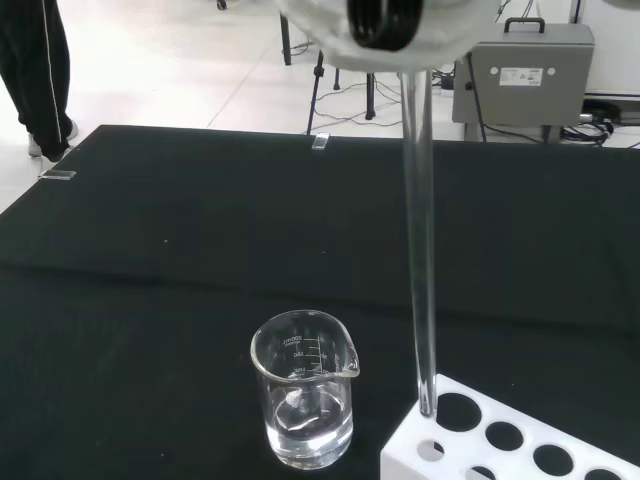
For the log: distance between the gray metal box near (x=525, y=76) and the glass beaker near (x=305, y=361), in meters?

Roughly 1.958 meters

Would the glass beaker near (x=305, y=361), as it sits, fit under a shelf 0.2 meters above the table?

Yes

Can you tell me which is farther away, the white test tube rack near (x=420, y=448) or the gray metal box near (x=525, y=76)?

The gray metal box

